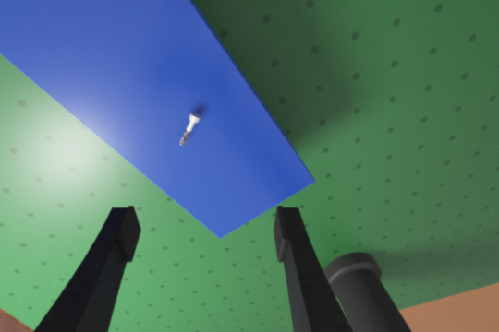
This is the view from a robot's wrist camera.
For alignment with the bolt, would you move the gripper left or right? Answer: left
How far sideways must you move the gripper to be aligned with the box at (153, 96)? Give it in inches. Answer: 1.6 to the left
How far apart are the jaw tips and the point at (492, 67)? Give it in inches. Answer: 13.6
